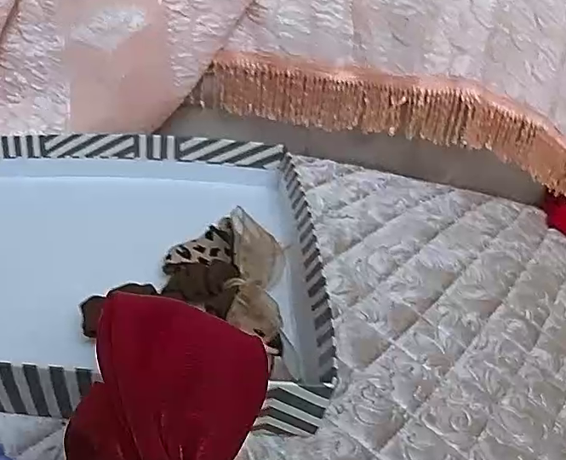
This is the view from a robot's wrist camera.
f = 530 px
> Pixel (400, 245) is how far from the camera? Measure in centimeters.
37.2 cm
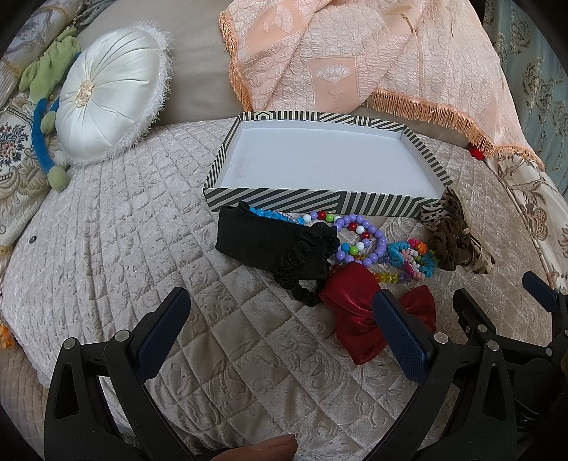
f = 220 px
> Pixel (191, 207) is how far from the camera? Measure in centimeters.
26.0 cm
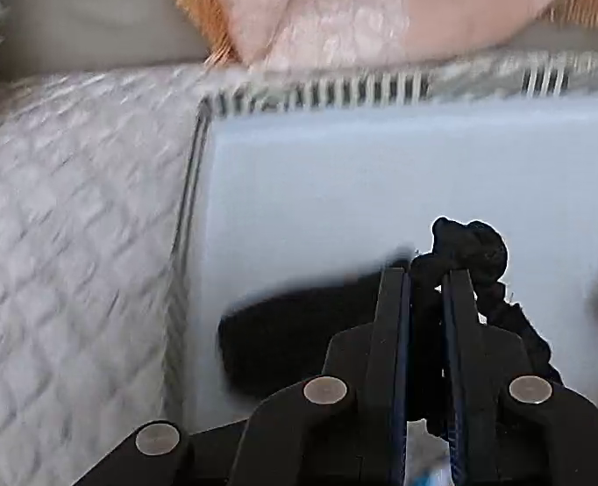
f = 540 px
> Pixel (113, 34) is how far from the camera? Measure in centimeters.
45.8 cm
